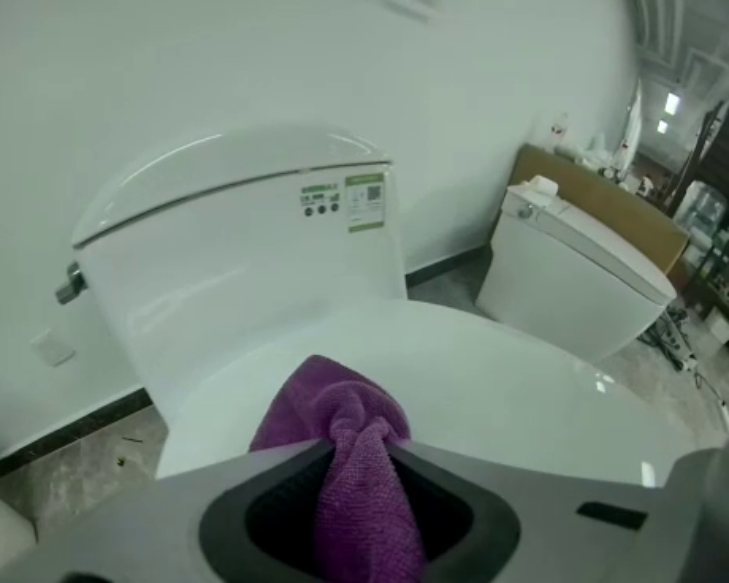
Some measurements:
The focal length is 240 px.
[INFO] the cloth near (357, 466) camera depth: 0.08 m
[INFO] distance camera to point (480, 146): 0.81 m
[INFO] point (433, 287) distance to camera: 1.09 m
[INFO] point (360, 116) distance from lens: 0.52 m
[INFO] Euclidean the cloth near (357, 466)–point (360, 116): 0.65 m
